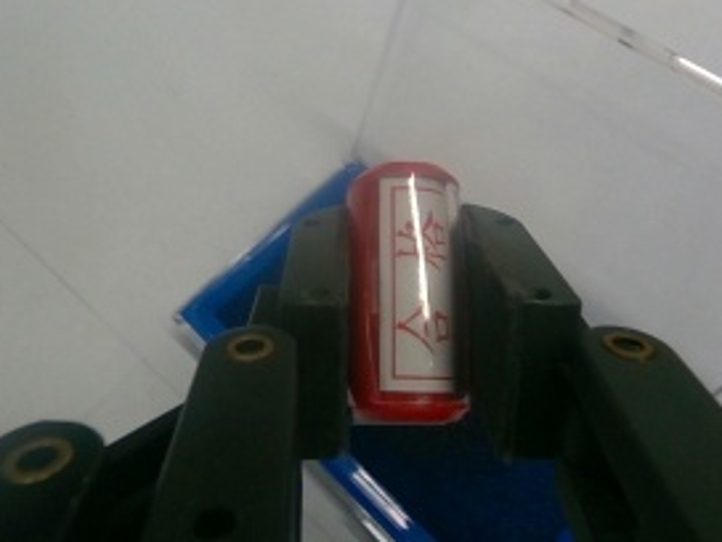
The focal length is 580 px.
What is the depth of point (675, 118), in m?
0.223
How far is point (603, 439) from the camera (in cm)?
6.2
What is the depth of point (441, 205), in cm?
10.2
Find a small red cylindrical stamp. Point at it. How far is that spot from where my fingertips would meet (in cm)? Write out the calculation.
Where the fingertips would meet: at (397, 256), depth ≈ 11.2 cm
Small red cylindrical stamp: at (404, 386), depth ≈ 8.8 cm
Forward = object depth − fingertip depth = 8.8 − 11.2 = -2.4 cm
Right of the fingertips ≈ -0.1 cm
Down from the fingertips ≈ 1.9 cm
Straight-line distance = √(forward² + right² + down²) = √((-2.4)² + (-0.1)² + 1.9²) = 3.1 cm
